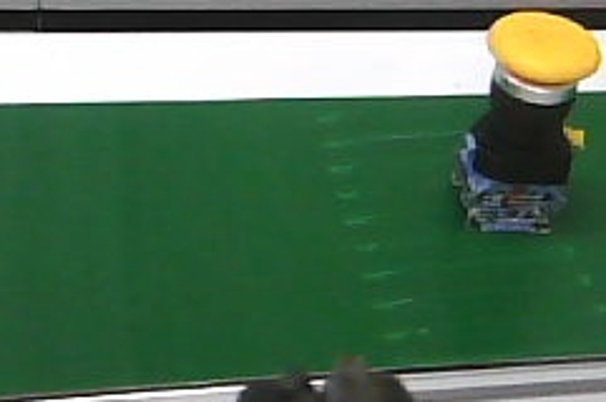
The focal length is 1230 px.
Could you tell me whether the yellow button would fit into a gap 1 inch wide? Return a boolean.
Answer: False
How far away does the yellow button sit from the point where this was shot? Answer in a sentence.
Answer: I'd estimate 16.1 inches.
